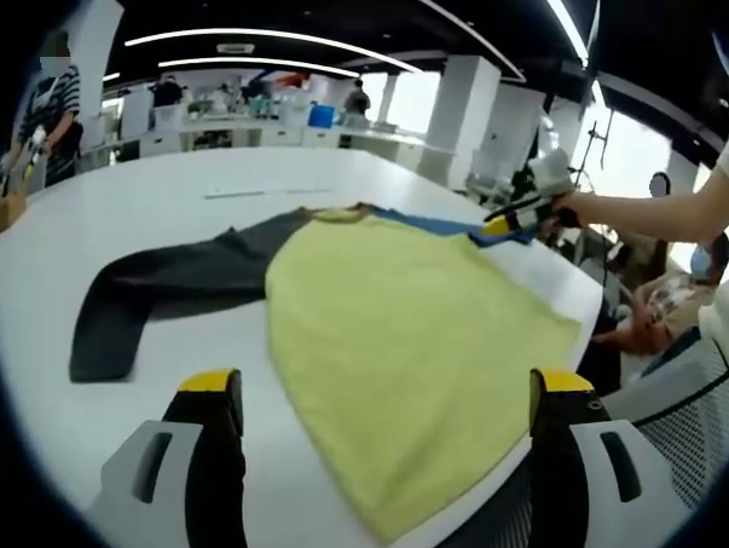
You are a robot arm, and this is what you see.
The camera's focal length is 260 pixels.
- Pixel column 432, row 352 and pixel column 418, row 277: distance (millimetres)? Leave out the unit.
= 118
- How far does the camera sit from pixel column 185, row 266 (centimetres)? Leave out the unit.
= 23.8
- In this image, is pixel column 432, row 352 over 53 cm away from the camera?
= No
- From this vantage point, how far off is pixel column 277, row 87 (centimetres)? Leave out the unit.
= 429.2
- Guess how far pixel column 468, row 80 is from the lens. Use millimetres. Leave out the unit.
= 2832
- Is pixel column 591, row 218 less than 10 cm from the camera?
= No
